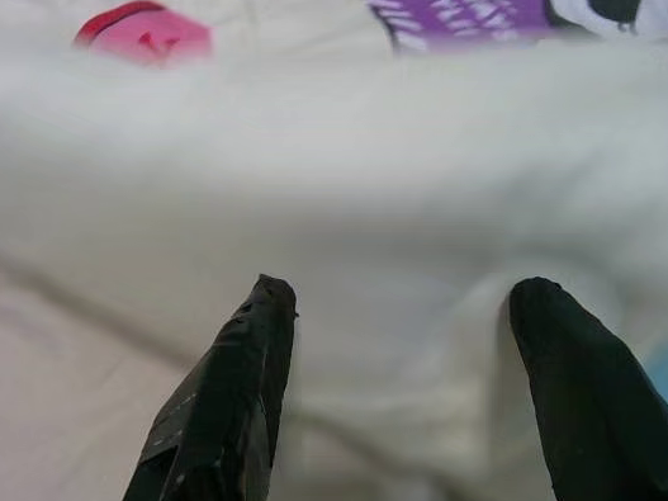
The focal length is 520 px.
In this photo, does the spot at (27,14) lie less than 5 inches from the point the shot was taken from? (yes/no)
No

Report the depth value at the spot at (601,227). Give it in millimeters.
101

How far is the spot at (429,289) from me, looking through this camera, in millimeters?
110

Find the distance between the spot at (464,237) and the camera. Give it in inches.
4.2

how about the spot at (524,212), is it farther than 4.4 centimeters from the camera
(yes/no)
Yes

